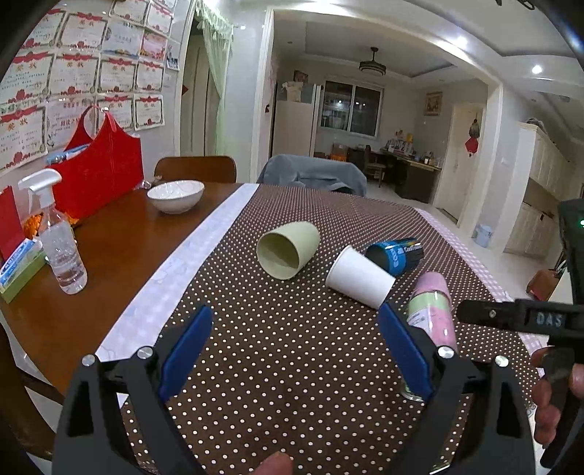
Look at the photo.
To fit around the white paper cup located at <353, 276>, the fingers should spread 5.9 centimeters.
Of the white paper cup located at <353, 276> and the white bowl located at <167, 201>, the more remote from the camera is the white bowl.
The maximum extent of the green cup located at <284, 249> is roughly 11.3 centimeters.
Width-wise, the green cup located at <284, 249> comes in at 7.5 centimeters.
